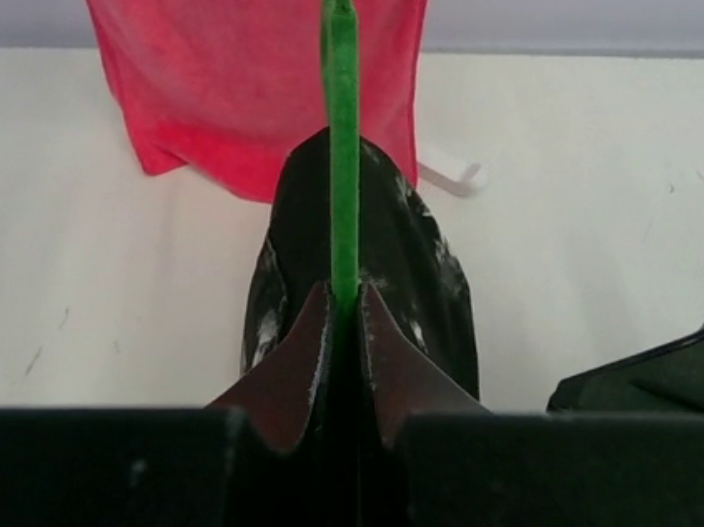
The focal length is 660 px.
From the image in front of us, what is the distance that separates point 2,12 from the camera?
0.689 meters

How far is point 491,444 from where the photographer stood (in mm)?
34

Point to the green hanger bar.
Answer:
(342, 105)

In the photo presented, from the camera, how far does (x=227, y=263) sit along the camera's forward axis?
590mm

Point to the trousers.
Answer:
(410,261)

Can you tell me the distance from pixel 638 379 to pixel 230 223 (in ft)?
1.338

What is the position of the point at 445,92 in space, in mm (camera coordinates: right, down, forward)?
(105, -192, 722)

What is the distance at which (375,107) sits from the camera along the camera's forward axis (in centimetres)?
52.9

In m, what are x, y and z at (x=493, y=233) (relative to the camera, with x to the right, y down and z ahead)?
(0.136, -0.029, 0.626)

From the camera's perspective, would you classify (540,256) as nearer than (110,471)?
No

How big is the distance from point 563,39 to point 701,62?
0.175 m

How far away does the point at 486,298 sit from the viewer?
589 mm

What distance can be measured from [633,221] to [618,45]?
0.272m

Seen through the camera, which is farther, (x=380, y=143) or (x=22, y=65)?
(x=22, y=65)

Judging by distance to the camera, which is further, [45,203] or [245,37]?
[45,203]

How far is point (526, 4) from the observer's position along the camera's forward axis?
0.725 metres

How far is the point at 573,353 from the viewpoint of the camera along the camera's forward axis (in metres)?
0.566

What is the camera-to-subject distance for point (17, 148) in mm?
640

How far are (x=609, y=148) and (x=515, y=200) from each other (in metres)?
0.138
